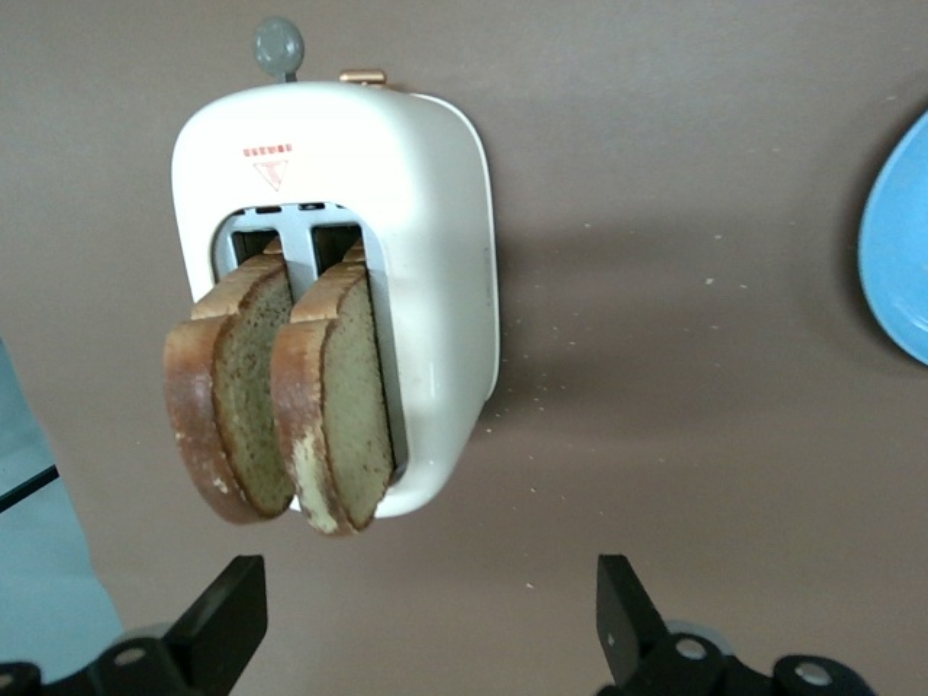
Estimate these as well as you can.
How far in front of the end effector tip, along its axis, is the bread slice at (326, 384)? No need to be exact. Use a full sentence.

Measured along the approach axis, the fingertips are short of the bread slice at (326, 384) by 4 cm.

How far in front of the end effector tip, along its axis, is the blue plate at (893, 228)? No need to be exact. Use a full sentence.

Measured along the approach axis, the fingertips are short of the blue plate by 18 cm.

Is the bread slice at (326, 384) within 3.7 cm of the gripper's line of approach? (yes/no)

no

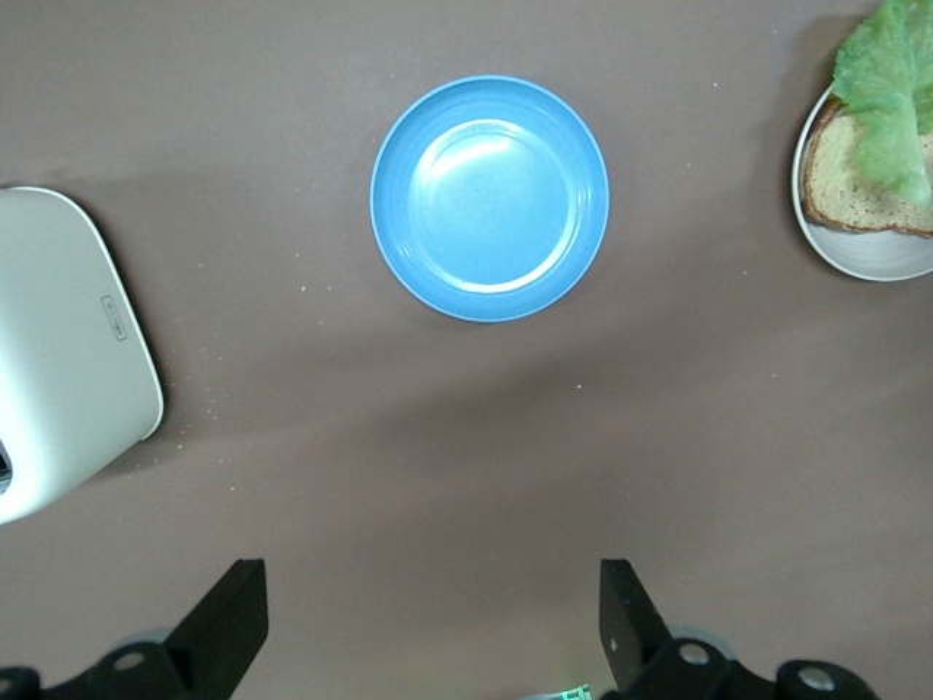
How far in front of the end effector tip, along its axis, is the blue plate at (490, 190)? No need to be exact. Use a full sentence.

Measured along the approach axis, the fingertips are short of the blue plate by 33 cm.

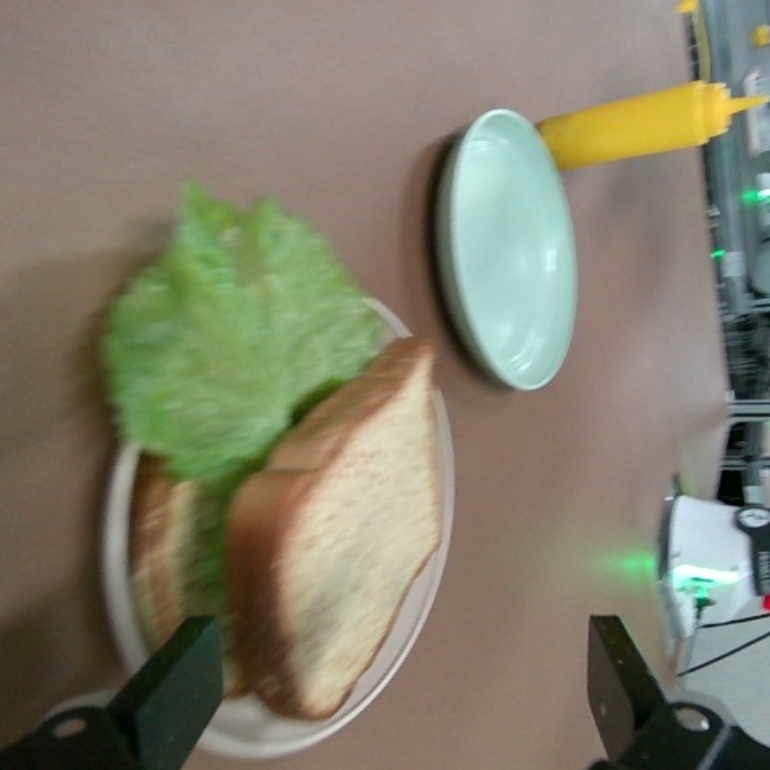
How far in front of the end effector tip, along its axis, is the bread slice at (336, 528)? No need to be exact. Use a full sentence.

Measured along the approach axis, the fingertips are short of the bread slice at (336, 528) by 6 cm.

